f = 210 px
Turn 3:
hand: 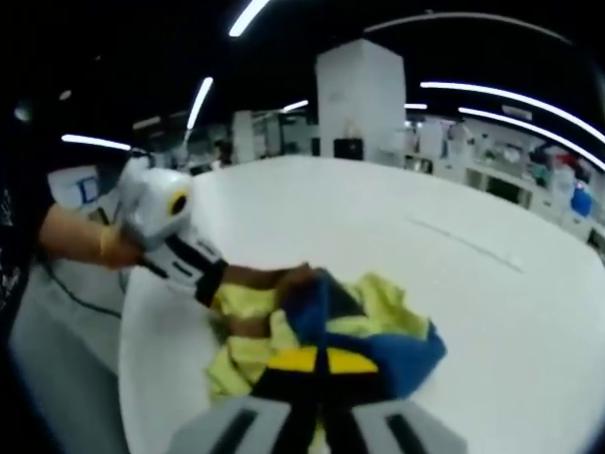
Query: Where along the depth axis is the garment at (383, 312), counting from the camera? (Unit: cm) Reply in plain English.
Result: The distance from the camera to the garment at (383, 312) is 17.4 centimeters.
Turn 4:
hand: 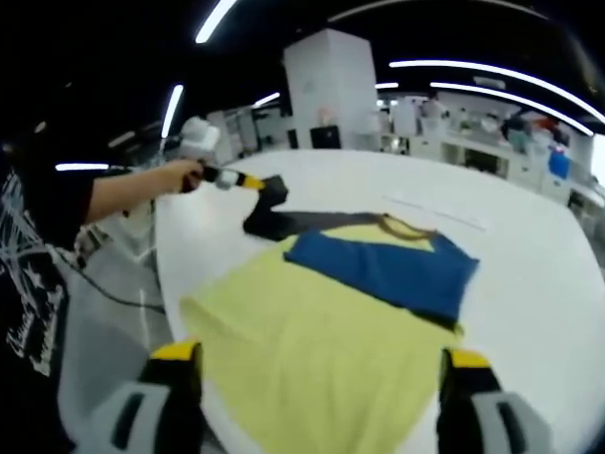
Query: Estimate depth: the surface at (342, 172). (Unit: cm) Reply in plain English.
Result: From where the picture was taken, the surface at (342, 172) is about 82.2 centimeters away.
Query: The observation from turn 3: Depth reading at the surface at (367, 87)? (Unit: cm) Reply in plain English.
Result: The surface at (367, 87) is at a depth of 207.9 centimeters.
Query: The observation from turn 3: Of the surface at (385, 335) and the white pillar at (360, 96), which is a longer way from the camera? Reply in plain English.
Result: Checking the surface at (385, 335) against the white pillar at (360, 96), the farther from the camera turns out to be the white pillar at (360, 96).
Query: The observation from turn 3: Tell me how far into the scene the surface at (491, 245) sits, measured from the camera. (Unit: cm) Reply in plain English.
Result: The depth at the surface at (491, 245) is 29.4 centimeters.
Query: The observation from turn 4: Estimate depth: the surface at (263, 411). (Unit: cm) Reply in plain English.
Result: The surface at (263, 411) appears at a camera distance of 14.6 centimeters.
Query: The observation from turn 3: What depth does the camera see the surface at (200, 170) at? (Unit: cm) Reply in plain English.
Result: The depth of the surface at (200, 170) is 430.5 centimeters.
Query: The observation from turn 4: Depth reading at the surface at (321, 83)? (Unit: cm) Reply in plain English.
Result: The camera sees the surface at (321, 83) at a depth of 220.0 centimeters.
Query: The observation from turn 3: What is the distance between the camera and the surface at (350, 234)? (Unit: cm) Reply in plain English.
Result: The surface at (350, 234) lies at roughly 37.4 centimeters from the camera.
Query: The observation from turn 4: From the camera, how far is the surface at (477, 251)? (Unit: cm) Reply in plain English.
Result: The image puts the surface at (477, 251) at a depth of 28.6 centimeters.
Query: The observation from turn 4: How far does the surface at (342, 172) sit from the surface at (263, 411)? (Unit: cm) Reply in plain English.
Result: The surface at (342, 172) lies at a distance from the surface at (263, 411) of about 81.4 centimeters.
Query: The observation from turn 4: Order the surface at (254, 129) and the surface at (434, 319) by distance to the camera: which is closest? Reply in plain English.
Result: Comparing the surface at (254, 129) with the surface at (434, 319), the nearer to the camera is the surface at (434, 319).
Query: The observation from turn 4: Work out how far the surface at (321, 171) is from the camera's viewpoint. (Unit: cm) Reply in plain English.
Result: Looking through the camera, the surface at (321, 171) is about 88.4 centimeters away.
